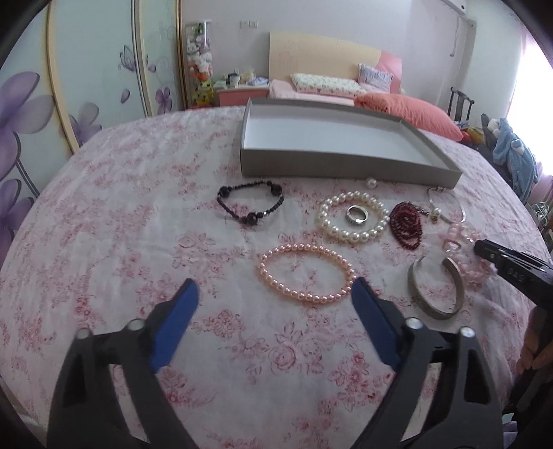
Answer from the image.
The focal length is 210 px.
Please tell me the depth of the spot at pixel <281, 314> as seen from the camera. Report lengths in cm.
13.1 centimeters.

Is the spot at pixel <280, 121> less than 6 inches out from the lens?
no

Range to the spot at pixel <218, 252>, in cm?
Depth: 16.0 centimeters.

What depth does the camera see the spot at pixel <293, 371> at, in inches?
Maybe 4.2 inches.

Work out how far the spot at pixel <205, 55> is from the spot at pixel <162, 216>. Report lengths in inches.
Roughly 79.4 inches in a straight line.

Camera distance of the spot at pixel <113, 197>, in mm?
It's about 198 millimeters away.

